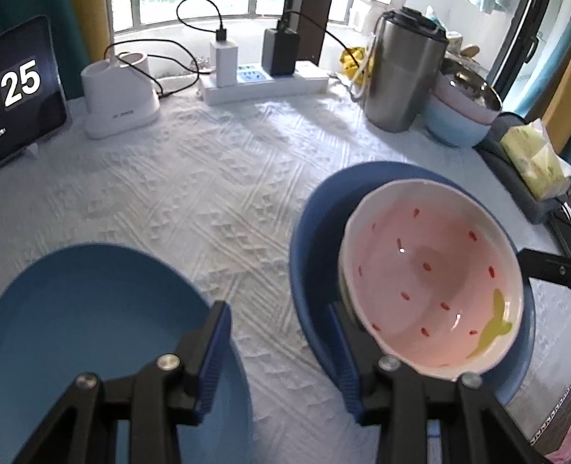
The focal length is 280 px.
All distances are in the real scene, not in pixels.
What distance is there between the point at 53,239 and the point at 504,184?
55.9 cm

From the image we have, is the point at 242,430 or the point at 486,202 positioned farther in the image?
the point at 486,202

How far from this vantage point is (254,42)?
1.356m

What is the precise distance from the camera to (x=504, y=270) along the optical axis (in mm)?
138

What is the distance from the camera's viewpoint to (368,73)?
1.047 feet

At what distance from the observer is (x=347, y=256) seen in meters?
0.134

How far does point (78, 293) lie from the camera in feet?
0.507

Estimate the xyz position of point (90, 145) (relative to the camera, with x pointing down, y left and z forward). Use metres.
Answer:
(-0.103, 0.226, 0.262)

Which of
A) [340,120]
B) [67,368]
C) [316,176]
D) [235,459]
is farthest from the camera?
[340,120]

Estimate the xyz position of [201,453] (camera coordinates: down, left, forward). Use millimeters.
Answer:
(125, 46, 118)

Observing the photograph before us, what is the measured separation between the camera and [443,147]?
355 mm

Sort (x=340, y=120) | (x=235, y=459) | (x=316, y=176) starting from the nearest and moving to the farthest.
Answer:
(x=235, y=459)
(x=316, y=176)
(x=340, y=120)

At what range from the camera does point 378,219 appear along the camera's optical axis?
16.5 centimetres

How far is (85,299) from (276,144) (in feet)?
0.782

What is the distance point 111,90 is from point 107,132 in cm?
5.6

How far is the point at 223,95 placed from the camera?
32.9 cm

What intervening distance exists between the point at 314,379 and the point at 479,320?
4.50 inches

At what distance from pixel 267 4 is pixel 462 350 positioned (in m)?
2.111

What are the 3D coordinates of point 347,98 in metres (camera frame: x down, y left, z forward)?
(-0.203, -0.095, 0.390)

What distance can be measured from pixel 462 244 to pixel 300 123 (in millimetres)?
239

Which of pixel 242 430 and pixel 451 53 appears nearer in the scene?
pixel 242 430

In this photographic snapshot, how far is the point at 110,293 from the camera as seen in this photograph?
0.161m
